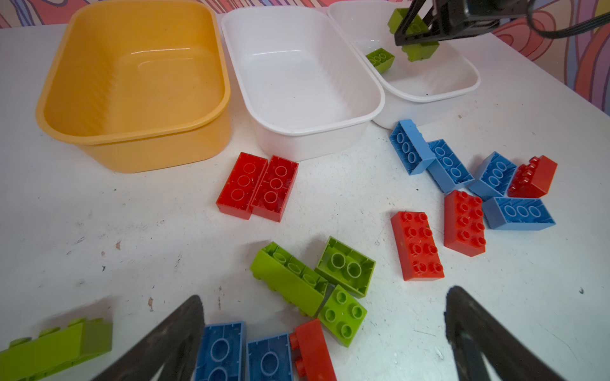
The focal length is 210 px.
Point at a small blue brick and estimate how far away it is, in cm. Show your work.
Position in the image: (414, 151)
Edge pixels: (396, 125), (425, 169)
Span in the image = sqrt((425 - 396)**2 + (169 - 125)**2) = 53 px
Actual span ~ 6.9 cm
Distance from the camera = focal length * actual span / span in the image = 210 * 6.9 / 53 = 27.3 cm
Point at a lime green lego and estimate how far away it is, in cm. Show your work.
Position in the image: (287, 275)
Edge pixels: (256, 255), (322, 302)
Span in the image = sqrt((322 - 256)**2 + (302 - 255)**2) = 81 px
Actual span ~ 6.3 cm
Distance from the camera = focal length * actual span / span in the image = 210 * 6.3 / 81 = 16.3 cm
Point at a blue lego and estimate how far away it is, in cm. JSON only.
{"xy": [509, 213], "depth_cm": 25.4}
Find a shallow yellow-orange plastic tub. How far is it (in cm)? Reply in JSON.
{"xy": [134, 99], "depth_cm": 28.9}
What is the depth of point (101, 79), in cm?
27.6
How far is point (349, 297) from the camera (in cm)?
18.5
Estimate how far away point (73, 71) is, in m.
0.23
